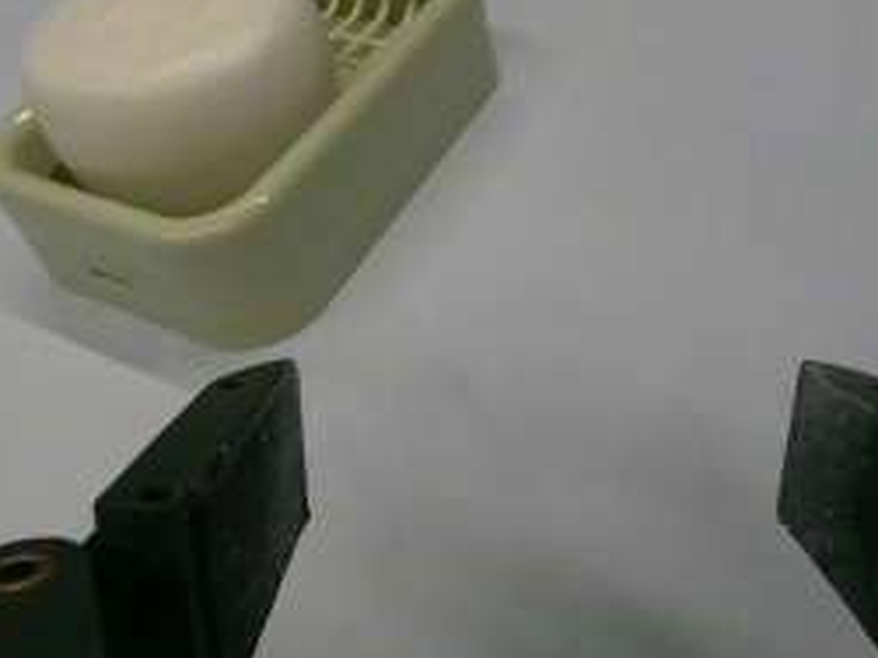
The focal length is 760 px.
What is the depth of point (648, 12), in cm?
22.8
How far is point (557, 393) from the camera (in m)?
0.156
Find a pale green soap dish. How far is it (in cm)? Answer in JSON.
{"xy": [232, 271], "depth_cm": 15.5}
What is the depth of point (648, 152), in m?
0.193
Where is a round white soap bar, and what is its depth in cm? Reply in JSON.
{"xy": [180, 78], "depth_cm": 15.0}
